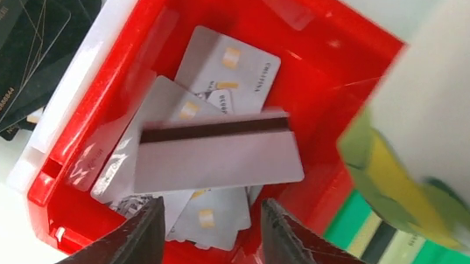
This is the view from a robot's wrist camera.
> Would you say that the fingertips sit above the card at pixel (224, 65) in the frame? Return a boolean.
false
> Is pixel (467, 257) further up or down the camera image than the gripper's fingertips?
down
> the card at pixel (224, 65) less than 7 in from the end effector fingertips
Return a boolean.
true
